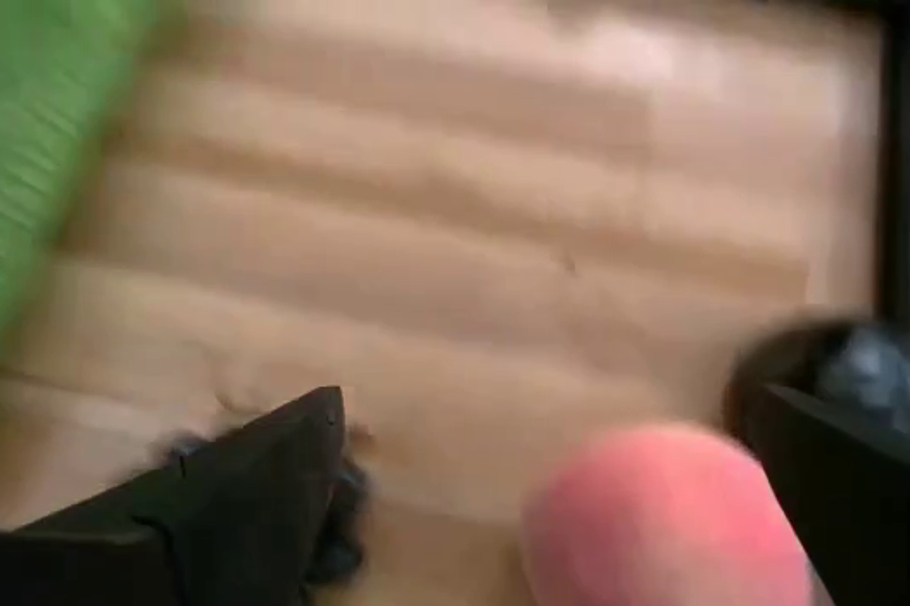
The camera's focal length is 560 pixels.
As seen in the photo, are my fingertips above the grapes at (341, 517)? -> yes
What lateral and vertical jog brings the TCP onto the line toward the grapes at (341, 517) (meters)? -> left 0.067 metres, down 0.080 metres
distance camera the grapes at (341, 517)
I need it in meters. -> 0.194 metres
